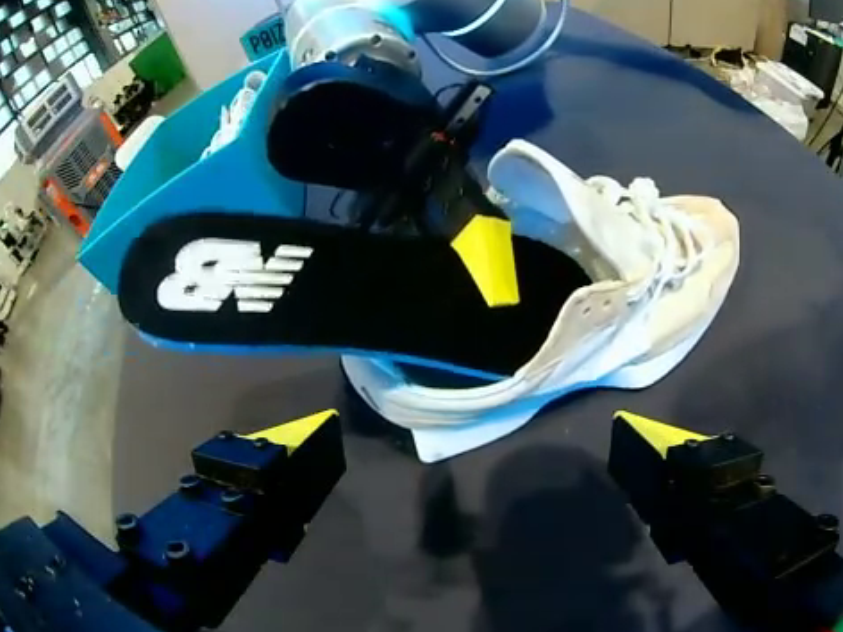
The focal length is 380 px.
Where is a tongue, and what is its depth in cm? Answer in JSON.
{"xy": [524, 172], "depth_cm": 17.6}
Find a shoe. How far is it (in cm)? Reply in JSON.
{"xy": [658, 256], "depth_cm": 18.7}
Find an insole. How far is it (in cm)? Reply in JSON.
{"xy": [365, 291], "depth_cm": 12.8}
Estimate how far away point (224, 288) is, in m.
0.094
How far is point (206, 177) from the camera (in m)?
0.286
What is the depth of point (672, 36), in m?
1.949
